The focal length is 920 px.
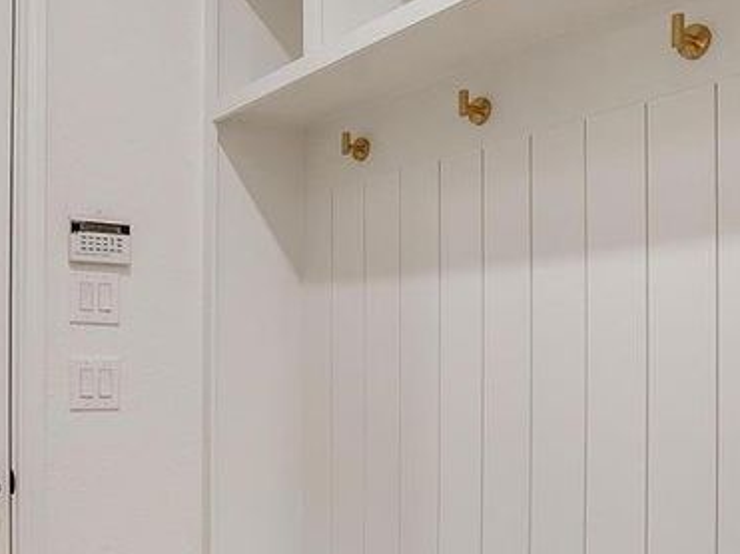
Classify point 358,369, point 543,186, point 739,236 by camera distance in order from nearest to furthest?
1. point 739,236
2. point 543,186
3. point 358,369

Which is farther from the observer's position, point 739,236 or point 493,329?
point 493,329

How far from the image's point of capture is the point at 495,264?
75.2 inches

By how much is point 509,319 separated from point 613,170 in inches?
13.7

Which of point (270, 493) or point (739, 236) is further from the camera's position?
point (270, 493)

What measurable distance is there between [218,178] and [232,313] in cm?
34

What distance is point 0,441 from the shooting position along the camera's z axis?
6.32ft

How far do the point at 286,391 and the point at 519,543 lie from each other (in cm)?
80

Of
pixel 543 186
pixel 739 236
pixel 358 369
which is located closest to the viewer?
pixel 739 236

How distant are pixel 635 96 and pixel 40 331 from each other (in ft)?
4.25

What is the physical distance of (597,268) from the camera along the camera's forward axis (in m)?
1.72

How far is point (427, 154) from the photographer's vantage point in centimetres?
208

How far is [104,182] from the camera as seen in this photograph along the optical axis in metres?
2.16

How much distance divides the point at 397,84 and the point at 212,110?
497 millimetres

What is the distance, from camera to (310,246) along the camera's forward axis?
95.9 inches

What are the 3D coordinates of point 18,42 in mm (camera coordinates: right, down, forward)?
(-780, -514, 2048)

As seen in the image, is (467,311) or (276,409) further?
(276,409)

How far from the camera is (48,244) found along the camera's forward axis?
80.3 inches

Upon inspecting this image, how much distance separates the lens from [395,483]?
2.10 m

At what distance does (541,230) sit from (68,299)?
105cm

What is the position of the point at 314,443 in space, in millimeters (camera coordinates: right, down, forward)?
(-147, 435, 2356)

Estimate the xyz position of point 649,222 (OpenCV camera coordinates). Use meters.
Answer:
(0.47, -0.09, 1.65)

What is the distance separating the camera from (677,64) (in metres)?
1.63
